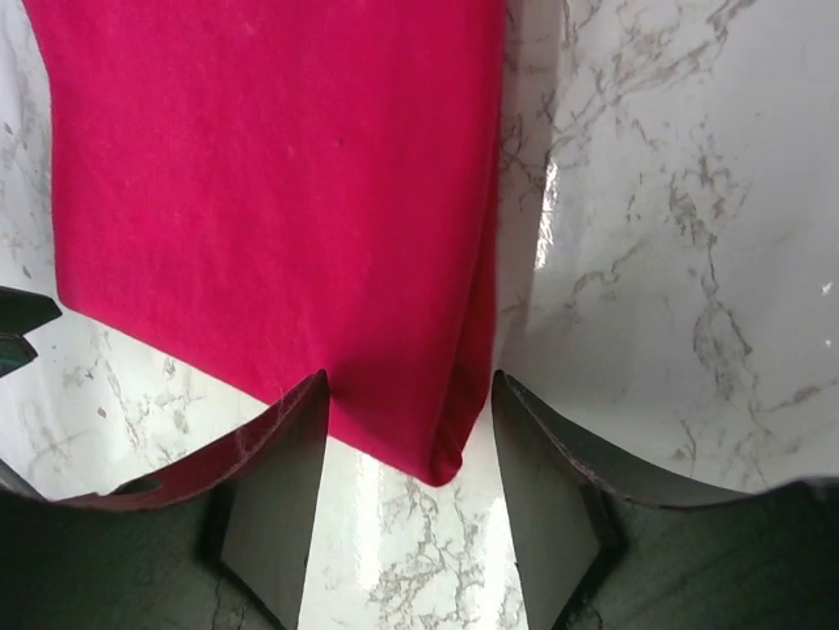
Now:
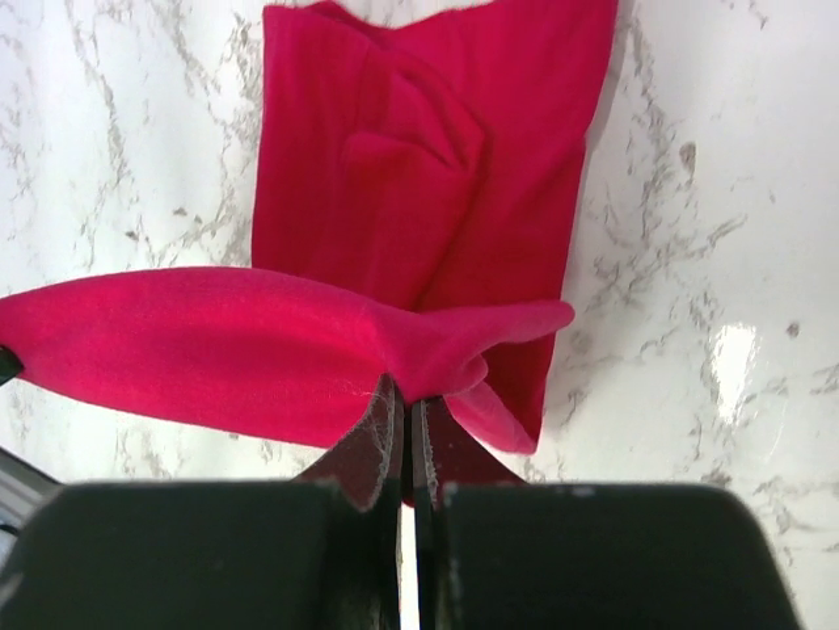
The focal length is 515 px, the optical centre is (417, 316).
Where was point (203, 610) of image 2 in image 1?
on the gripper
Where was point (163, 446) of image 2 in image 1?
[52, 421]
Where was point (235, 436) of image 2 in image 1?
[102, 413]
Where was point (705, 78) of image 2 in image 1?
out of view
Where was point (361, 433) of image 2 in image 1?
on the gripper
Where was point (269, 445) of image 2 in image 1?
[132, 427]
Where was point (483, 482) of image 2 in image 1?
on the gripper
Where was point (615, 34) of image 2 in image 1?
out of view
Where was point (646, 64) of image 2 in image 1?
out of view
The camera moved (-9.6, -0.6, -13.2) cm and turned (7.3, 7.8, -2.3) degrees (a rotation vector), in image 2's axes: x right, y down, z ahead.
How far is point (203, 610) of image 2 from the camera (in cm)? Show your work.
In image 1: it moves with the camera, so can't triangulate
Depth ≈ 3.0 cm
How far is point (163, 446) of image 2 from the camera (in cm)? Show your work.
In image 1: (52, 421)
Lens distortion: small
With the camera's turn undone = (52, 421) rotated by (-7.3, -7.8, 2.3) degrees = (-88, 490)
Shift in x = -88 − 163 = -251 px
Pixels from centre = -88 − 417 = -505 px
Depth = (focal length × move right − pixels from centre × move ahead) ÷ shift = (515 × (-9.6) − (-505) × (-13.2)) ÷ (-251) = (-4944 − 6666) ÷ (-251) = -11610 ÷ (-251) = 46.3 cm
